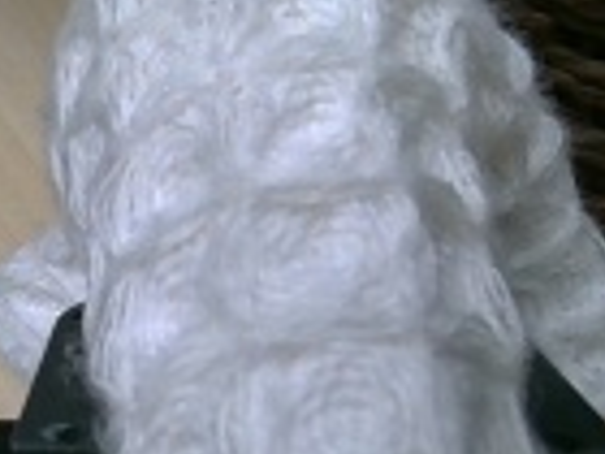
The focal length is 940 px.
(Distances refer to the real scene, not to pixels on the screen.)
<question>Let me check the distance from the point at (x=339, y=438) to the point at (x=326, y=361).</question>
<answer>approximately 0.2 in</answer>
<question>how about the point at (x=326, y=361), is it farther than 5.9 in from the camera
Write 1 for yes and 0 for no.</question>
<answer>0</answer>
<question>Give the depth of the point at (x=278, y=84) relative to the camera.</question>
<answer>approximately 2.9 in</answer>
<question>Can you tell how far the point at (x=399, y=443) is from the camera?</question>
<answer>approximately 2.4 in</answer>
